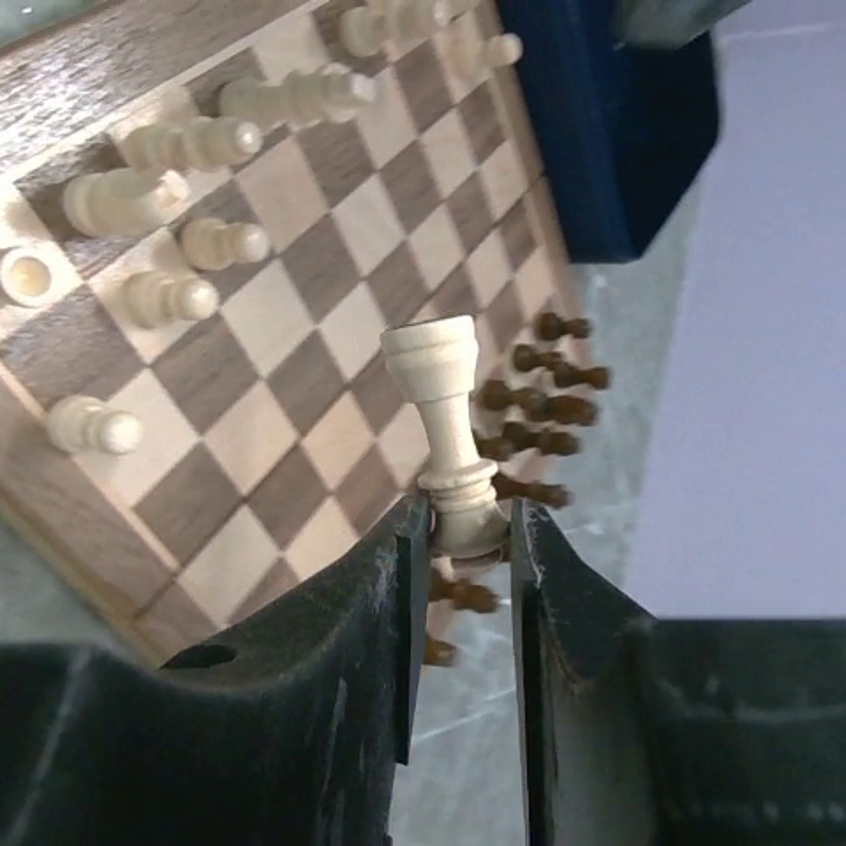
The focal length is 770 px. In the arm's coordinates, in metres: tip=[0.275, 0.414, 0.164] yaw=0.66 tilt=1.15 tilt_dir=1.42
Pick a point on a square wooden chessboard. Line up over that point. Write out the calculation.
Square wooden chessboard: at (185, 527)
Spot straight below the gripper: (469, 515)
Gap right in the picture ≈ 0.026 m (as if seen from straight overhead; perspective puts the point's pixel left of the landing spot)
Gap up in the picture ≈ -0.034 m
Picture right, in the arm's axes = (cos(yaw), sin(yaw)) = (cos(0.66), sin(0.66)) = (0.790, 0.613)
Picture up, in the arm's axes = (-sin(yaw), cos(yaw)) = (-0.613, 0.790)
Move = gap right × picture right + gap up × picture up = 0.026 × (0.790, 0.613) + (-0.034) × (-0.613, 0.790) = (0.041, -0.011) m
Goal = tip + move = (0.275, 0.414) + (0.041, -0.011) = (0.316, 0.403) m
Length of the move = √(0.041² + (-0.011)²) = 0.042 m
Lined up before the move (within 0.02 m)? 0.042 ≥ 0.02, so no
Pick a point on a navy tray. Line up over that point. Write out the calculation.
Navy tray: at (623, 101)
Spot straight below the gripper: (469, 515)
Gap right in the picture ≈ 0.394 m
Gap up in the picture ≈ 0.162 m
Picture right, in the arm's axes = (cos(yaw), sin(yaw)) = (cos(0.66), sin(0.66)) = (0.790, 0.613)
Picture up, in the arm's axes = (-sin(yaw), cos(yaw)) = (-0.613, 0.790)
Move = gap right × picture right + gap up × picture up = 0.394 × (0.790, 0.613) + 0.162 × (-0.613, 0.790) = (0.212, 0.370) m
Goal = tip + move = (0.275, 0.414) + (0.212, 0.370) = (0.487, 0.784) m
Length of the move = √(0.212² + 0.370²) = 0.426 m
Lined up before the move (within 0.02 m)? 0.426 ≥ 0.02, so no
